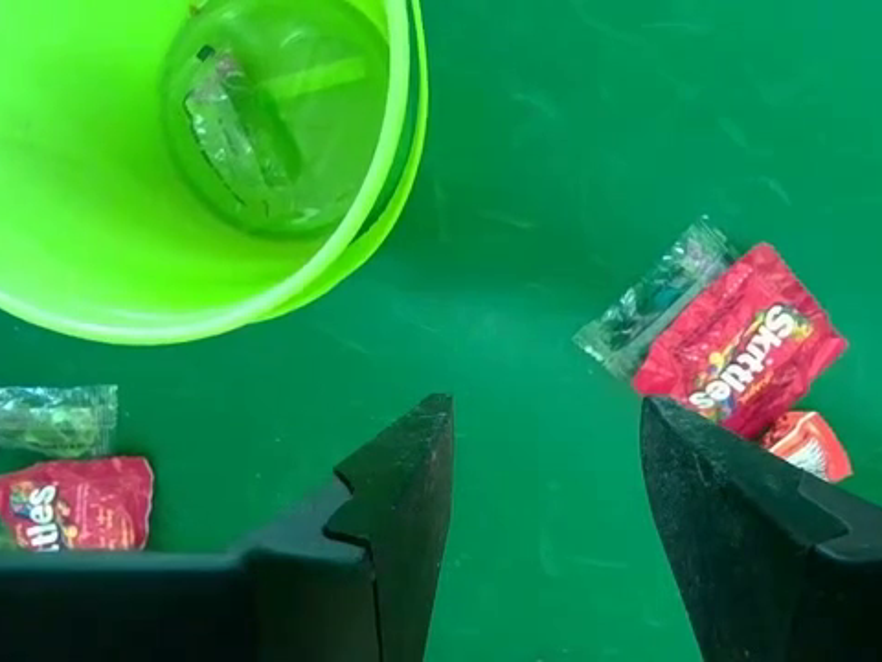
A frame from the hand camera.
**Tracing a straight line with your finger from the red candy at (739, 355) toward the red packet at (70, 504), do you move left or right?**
left

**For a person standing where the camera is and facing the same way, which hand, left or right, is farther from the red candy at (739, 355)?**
left

